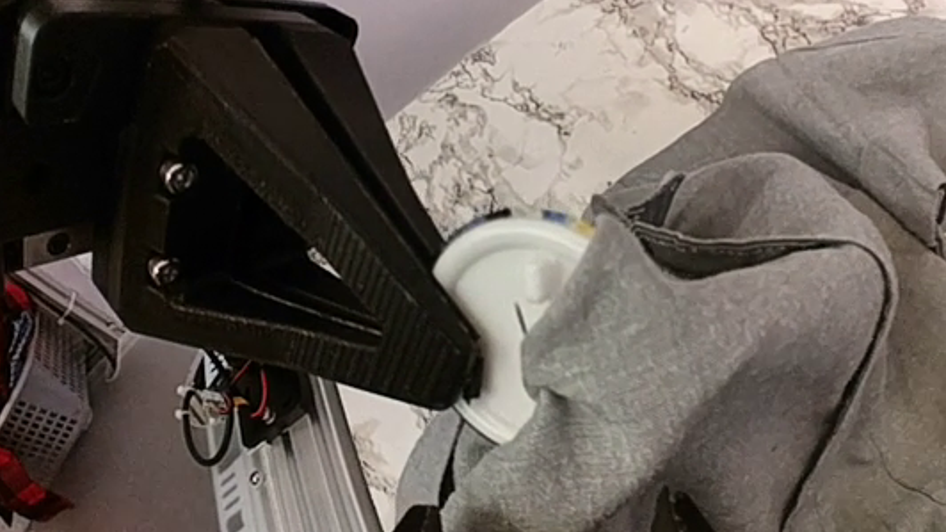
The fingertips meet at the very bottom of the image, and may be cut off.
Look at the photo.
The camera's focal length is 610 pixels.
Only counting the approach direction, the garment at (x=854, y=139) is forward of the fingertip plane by 17.9 cm.
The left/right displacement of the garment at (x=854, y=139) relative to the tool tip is 14.5 cm right.
